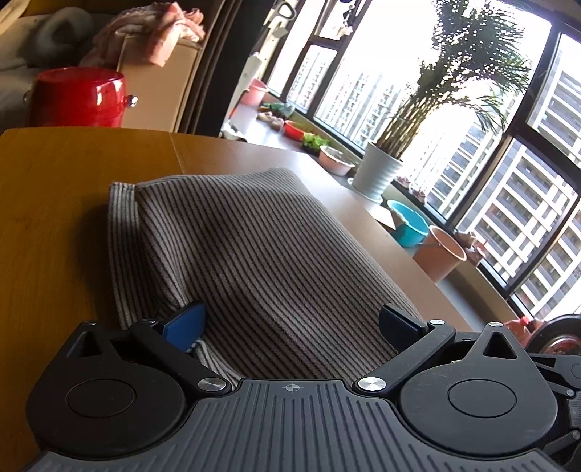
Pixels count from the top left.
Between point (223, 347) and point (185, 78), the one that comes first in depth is point (223, 347).
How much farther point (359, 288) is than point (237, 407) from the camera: 10.7 cm.
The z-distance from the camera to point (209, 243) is 15.3 cm.
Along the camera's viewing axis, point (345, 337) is 14.0 cm out.
